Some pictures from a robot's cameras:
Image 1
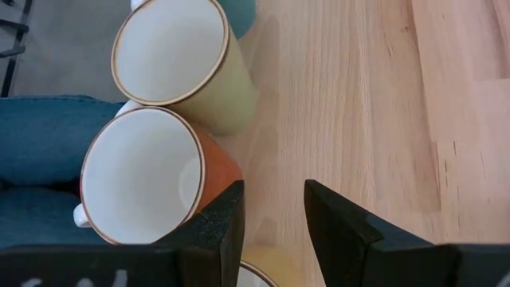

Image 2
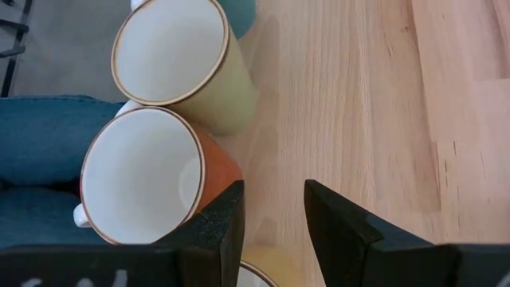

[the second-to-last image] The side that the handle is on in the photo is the left.
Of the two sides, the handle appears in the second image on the left.
